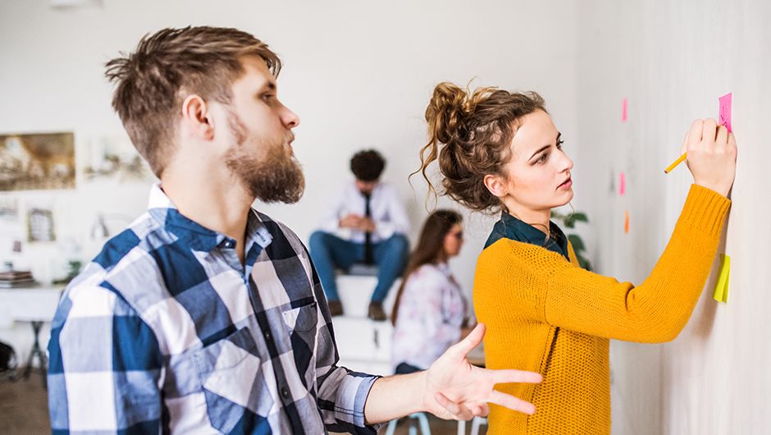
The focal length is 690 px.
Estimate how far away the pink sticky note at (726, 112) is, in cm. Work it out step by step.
Edge pixels: (729, 92), (729, 132)
Actual size ≈ 6.8 cm
Size in pixels = 132 − 92 = 40 px
Distance from the camera = focal length × actual size / size in pixels = 690 × 6.8 / 40 = 117.3 cm
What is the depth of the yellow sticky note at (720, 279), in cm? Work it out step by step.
Edge pixels: (725, 254), (719, 303)
Actual size ≈ 8.6 cm
Size in pixels = √((725 − 719)² + (303 − 254)²) = 49 px
Distance from the camera = focal length × actual size / size in pixels = 690 × 8.6 / 49 = 121.1 cm
